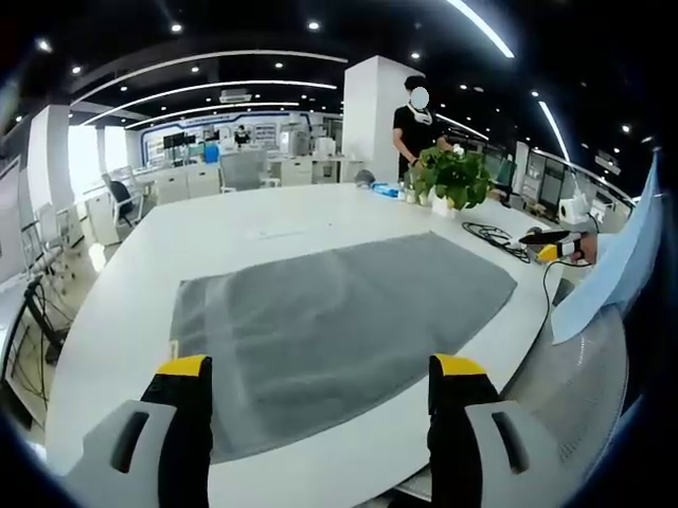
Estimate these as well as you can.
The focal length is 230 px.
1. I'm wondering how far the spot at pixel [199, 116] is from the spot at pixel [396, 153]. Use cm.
603.9
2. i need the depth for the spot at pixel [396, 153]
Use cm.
321.4
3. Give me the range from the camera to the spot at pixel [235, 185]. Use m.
2.207
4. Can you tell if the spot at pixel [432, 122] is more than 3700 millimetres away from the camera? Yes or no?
No
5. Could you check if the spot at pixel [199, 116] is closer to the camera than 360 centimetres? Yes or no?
No
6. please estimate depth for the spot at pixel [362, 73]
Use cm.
289.1
